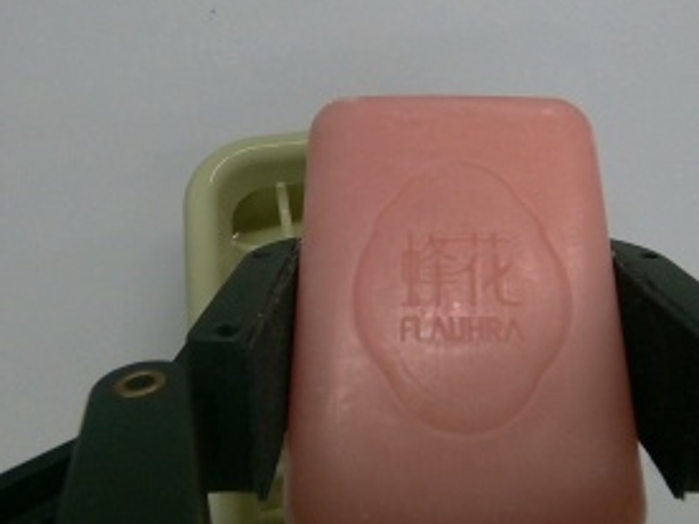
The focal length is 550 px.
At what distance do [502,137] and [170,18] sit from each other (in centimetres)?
18.1

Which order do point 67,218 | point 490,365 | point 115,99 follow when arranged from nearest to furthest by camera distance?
point 490,365 → point 67,218 → point 115,99

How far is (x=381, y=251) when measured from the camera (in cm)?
7.4

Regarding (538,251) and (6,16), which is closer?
(538,251)

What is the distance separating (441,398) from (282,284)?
2.7cm

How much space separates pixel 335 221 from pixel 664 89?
0.619 feet

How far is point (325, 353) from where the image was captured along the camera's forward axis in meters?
0.072

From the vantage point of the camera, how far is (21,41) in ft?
0.684

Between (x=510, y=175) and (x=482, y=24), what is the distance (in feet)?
0.547

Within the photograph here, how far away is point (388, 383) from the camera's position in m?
0.069

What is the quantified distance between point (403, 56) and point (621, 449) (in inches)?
6.89

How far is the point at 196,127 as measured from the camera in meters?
0.193

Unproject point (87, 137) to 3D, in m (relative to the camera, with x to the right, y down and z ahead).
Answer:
(-0.089, -0.042, 0.191)

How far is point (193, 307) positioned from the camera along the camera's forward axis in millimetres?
131

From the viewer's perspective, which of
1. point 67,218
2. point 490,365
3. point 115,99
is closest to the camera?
point 490,365

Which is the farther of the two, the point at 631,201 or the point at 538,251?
the point at 631,201

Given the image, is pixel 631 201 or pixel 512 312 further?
pixel 631 201

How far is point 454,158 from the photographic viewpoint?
0.078m

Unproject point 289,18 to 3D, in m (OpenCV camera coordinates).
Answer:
(-0.023, -0.096, 0.216)

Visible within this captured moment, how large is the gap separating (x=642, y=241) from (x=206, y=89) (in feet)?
0.528

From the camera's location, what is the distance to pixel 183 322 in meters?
0.164

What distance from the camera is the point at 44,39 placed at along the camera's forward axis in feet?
0.687

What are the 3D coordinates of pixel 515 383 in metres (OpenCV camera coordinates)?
(0.021, 0.015, 0.068)
